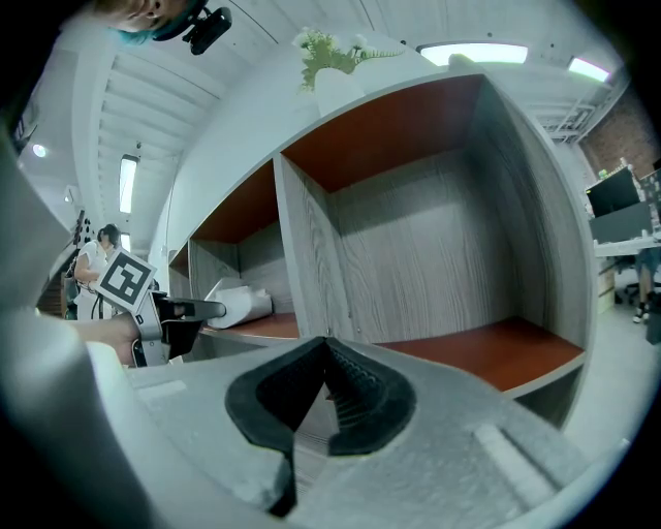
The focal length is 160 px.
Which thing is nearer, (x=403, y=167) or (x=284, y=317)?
(x=403, y=167)

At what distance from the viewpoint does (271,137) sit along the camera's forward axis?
1.167 feet

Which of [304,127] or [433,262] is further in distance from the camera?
[304,127]

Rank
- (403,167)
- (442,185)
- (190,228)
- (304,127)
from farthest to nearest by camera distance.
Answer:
(190,228) → (304,127) → (403,167) → (442,185)

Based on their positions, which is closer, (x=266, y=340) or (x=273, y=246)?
(x=266, y=340)

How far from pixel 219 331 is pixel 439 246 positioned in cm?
35.6

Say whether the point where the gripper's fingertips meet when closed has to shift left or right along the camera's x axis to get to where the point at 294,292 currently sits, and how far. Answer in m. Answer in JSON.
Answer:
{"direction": "left", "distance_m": 0.025}

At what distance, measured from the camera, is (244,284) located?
38.1cm

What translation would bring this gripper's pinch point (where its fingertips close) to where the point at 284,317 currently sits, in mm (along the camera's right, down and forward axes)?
(-72, 42, 150)

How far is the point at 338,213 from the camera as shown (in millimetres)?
262

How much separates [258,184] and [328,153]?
0.349ft

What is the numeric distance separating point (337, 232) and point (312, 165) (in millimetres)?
108

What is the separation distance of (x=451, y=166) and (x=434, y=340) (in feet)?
0.831

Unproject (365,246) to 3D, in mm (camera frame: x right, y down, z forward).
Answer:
(55, -25, 240)

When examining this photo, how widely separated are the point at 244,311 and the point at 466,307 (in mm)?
339

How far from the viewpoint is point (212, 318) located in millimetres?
201

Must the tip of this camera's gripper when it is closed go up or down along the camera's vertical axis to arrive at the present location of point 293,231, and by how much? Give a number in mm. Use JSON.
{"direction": "up", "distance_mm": 82}

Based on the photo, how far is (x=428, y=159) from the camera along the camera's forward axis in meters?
0.192

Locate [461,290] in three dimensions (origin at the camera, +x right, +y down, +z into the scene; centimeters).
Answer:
(17.8, 3.8, 17.4)

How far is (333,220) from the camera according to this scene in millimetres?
249

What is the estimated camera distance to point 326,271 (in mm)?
188

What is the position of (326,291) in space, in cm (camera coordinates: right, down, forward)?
(-0.4, 3.3, 17.6)

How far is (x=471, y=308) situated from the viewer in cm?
16.4

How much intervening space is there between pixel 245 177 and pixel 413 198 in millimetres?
240

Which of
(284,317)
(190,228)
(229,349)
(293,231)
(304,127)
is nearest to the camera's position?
(293,231)

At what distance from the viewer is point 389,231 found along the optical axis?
223mm

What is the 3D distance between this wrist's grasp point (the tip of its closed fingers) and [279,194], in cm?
13.8
